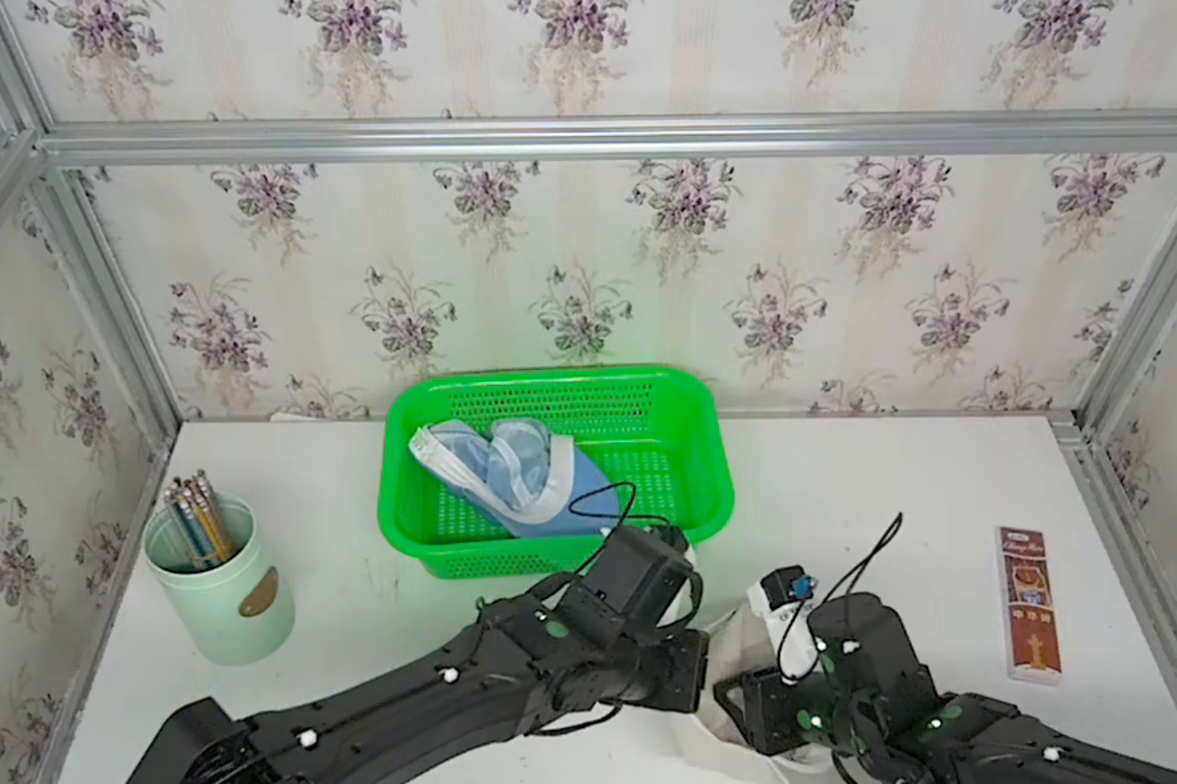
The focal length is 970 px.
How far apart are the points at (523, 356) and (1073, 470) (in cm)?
69.2
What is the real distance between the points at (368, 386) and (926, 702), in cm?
78.7
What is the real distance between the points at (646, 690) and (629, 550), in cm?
13.2
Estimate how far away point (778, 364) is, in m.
1.223
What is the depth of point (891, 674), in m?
0.682
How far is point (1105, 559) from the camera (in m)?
1.099
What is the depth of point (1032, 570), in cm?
107.0
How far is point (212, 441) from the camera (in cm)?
122.0
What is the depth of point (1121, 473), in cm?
123.6
